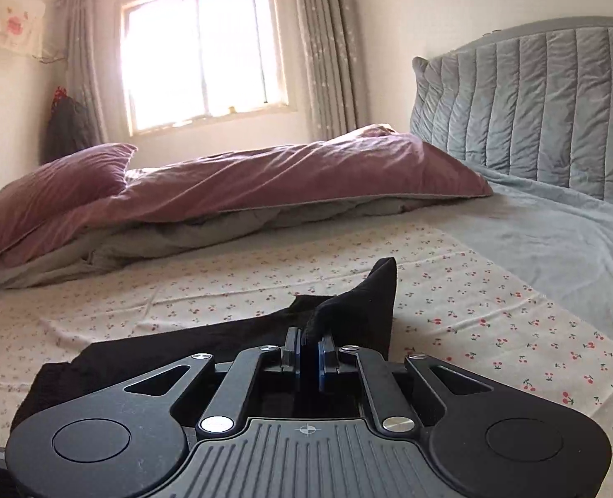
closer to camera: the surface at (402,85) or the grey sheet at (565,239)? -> The grey sheet at (565,239).
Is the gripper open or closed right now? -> The gripper looks closed, or nearly so, with its jaws brought together in the middle.
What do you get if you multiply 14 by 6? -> Multiplying 14 by 6 gives 84.
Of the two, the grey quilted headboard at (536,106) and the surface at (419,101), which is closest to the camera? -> The grey quilted headboard at (536,106).
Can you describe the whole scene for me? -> This is a bedroom with a bed covered in a pale sheet with a small red print, a pink and grey quilt pushed to the far side, and a padded grey headboard on the right. A bright window with patterned curtains is at the back. In front, a dark gripper is at a black piece of fabric lying on the bed.
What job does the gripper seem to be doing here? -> Handling or folding black fabric
